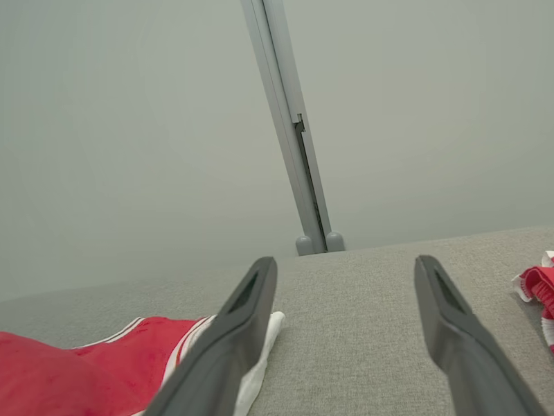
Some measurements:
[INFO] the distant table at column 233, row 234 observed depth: distant table not visible
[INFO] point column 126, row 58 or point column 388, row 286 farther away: point column 126, row 58
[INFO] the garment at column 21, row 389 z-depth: 20.0 cm
